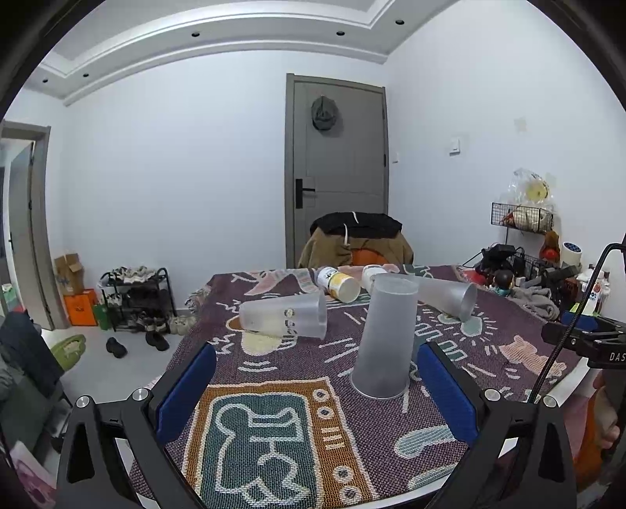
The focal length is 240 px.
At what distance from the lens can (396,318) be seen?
25.0 cm

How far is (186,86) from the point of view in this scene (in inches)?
51.17

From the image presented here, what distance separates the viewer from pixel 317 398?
0.901 ft

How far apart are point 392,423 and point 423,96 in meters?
1.813

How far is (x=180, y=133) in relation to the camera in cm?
143.0

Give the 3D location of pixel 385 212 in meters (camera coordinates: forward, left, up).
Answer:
(2.009, -0.617, 0.518)

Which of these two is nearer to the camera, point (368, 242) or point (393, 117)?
point (368, 242)

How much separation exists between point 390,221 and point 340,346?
1.032 meters

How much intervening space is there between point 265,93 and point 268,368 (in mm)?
1958

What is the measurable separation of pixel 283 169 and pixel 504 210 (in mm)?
1509

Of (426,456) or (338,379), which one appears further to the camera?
(338,379)

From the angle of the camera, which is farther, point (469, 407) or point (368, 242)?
point (368, 242)

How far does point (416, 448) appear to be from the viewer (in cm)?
19.0

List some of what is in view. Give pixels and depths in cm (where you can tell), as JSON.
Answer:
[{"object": "patterned cloth", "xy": [274, 431], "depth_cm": 22.3}, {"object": "grey door", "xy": [342, 165], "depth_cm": 180.7}, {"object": "clear printed cup", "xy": [284, 315]}]

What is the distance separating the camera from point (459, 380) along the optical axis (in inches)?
2.85

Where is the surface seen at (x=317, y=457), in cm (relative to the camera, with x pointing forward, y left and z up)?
(19.3, -0.3, -18.9)

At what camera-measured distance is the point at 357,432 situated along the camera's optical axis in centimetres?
22.3

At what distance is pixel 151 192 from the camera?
4.950 feet
